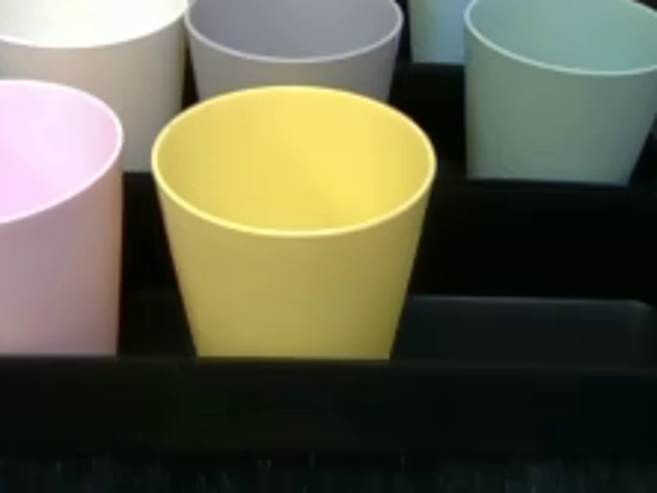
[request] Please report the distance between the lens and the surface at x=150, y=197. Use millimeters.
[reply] 321 mm.
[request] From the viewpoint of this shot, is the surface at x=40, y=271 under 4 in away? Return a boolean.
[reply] False
